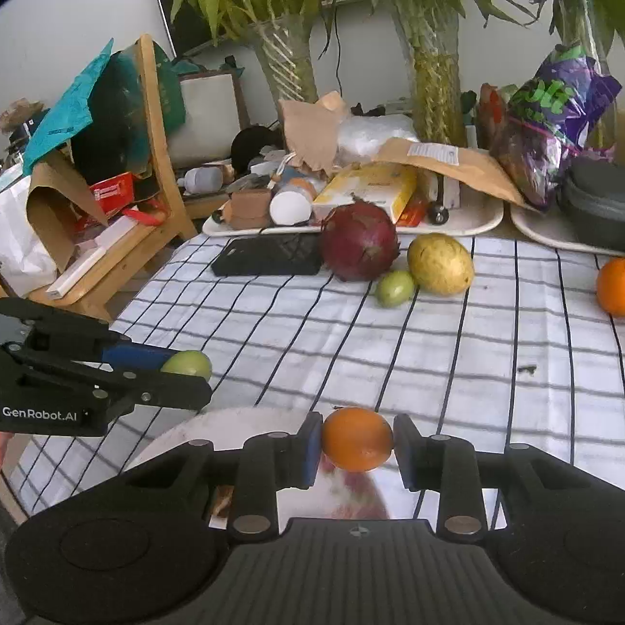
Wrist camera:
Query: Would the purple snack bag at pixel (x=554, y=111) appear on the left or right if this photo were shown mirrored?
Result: left
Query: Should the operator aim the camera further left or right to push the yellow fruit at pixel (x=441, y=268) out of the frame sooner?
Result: left
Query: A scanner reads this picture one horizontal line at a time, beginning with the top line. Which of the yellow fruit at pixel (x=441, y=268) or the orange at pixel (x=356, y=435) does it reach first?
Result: the yellow fruit
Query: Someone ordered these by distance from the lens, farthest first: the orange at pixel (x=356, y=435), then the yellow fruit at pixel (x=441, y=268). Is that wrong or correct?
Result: wrong
